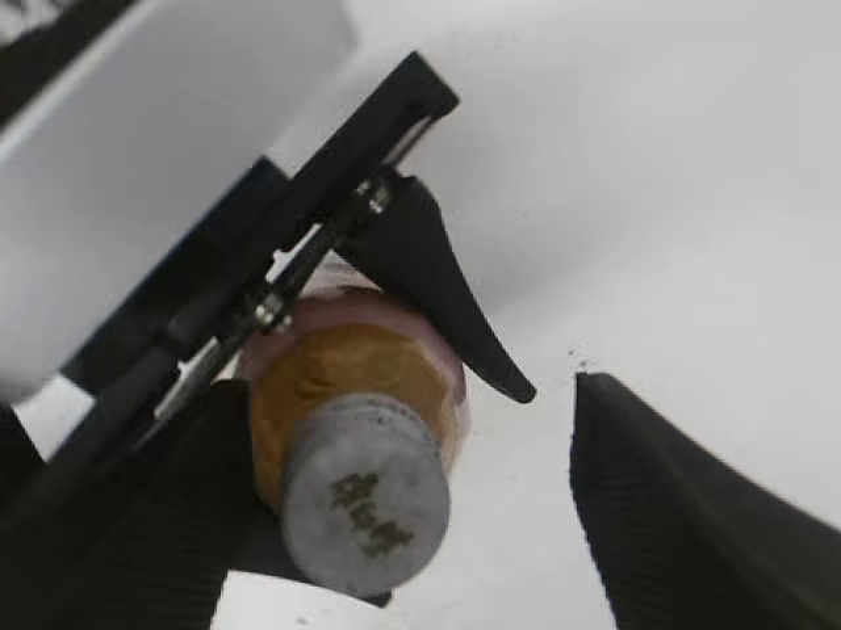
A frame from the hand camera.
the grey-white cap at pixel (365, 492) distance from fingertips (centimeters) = 2.3
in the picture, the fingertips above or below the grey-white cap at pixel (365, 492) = above
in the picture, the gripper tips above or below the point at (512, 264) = below
